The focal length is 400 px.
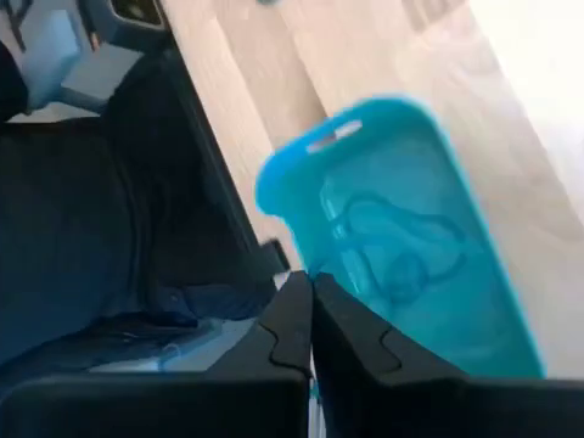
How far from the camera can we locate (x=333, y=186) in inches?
9.93

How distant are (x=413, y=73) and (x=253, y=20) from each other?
121 mm

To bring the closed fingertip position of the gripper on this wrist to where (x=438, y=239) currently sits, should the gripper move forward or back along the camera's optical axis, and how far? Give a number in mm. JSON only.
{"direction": "forward", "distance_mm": 116}

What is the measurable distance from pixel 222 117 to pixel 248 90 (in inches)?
1.24

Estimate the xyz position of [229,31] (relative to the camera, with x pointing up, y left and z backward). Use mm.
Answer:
(136, 46, -284)

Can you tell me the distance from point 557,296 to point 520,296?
16 mm

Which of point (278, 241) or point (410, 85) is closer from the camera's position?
point (410, 85)

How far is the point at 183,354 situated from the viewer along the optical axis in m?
0.845

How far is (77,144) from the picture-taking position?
699mm

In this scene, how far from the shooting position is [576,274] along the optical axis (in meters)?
0.194

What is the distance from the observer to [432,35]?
0.702 feet

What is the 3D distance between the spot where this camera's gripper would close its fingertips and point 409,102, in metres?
0.097

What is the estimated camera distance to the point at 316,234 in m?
0.246

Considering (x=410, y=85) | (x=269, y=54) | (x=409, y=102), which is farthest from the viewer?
(x=269, y=54)

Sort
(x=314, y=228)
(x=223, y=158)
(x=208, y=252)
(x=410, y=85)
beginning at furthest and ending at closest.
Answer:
(x=208, y=252) → (x=223, y=158) → (x=314, y=228) → (x=410, y=85)

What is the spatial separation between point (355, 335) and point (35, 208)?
67.8 cm

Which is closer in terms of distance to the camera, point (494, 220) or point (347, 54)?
point (494, 220)

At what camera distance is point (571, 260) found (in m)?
0.194

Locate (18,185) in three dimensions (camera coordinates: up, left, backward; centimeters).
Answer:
(5.3, 43.2, -60.1)

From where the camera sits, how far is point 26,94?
72.3 cm

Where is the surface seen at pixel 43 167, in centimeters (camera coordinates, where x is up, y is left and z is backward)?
(8.6, 41.5, -63.7)

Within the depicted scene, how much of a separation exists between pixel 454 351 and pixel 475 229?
0.072 m

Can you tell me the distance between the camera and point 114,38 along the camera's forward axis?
0.933 feet

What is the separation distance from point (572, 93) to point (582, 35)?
0.081ft

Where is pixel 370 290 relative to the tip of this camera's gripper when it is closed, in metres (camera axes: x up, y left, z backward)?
(-0.026, -0.043, -0.141)

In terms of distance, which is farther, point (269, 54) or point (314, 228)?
point (269, 54)

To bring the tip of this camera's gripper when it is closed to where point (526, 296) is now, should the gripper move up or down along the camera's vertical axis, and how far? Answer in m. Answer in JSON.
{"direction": "down", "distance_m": 0.020}
